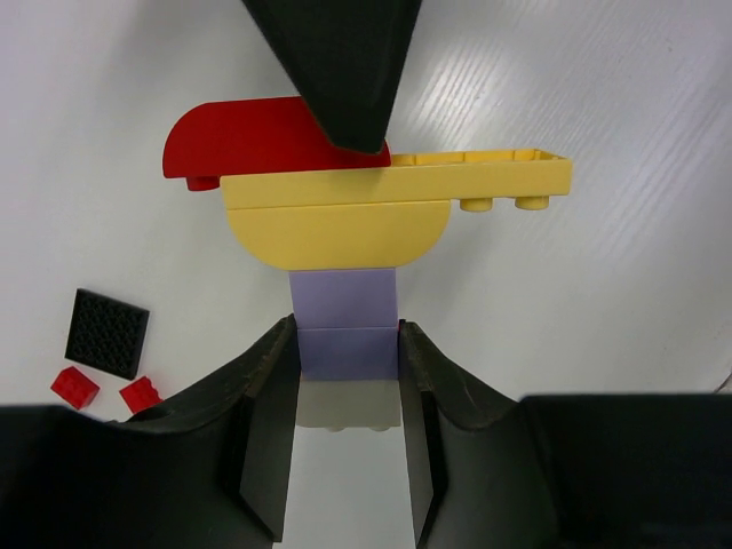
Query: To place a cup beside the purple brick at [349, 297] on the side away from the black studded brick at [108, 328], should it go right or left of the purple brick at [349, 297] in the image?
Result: right
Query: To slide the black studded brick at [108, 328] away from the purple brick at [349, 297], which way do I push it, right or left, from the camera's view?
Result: left
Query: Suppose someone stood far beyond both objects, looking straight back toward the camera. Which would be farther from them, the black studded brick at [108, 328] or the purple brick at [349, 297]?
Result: the purple brick
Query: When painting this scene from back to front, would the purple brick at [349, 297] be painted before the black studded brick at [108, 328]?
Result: no
